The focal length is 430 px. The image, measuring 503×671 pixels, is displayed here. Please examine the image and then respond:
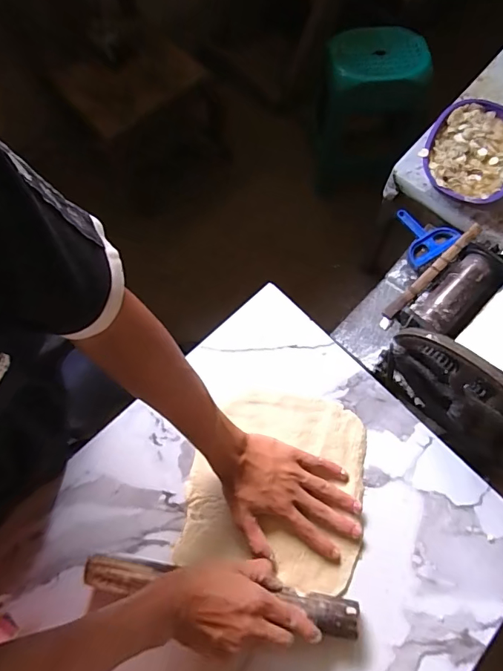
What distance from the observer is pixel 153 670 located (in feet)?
1.701

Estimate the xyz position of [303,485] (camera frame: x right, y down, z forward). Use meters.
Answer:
(0.068, 0.179, 0.556)

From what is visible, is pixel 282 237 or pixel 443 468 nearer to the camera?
pixel 443 468

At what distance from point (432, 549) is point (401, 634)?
93 millimetres

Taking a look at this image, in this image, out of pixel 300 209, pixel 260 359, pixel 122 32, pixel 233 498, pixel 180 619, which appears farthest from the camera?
pixel 300 209

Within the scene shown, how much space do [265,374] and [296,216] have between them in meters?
1.320

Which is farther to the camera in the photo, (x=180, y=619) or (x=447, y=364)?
(x=447, y=364)

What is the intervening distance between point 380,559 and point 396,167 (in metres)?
0.861

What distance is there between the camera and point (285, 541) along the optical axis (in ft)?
1.840

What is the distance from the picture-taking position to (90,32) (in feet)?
4.290

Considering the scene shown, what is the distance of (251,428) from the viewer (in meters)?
0.598

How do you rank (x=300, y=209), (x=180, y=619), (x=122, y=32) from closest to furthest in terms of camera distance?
(x=180, y=619)
(x=122, y=32)
(x=300, y=209)

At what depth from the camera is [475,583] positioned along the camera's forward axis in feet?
1.746

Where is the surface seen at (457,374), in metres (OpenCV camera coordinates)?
(0.284, 0.051, 0.575)

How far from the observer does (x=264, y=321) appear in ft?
2.149

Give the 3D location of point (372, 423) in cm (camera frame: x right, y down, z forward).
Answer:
(16.9, 11.6, 59.6)

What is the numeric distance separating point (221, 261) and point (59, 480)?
1434mm

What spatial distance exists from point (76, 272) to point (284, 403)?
35.8 centimetres

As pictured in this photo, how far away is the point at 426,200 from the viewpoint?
0.992m

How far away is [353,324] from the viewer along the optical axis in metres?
0.874

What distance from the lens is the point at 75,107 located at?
53.22 inches

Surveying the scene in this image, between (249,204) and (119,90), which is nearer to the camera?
(119,90)

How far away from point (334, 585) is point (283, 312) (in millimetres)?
348
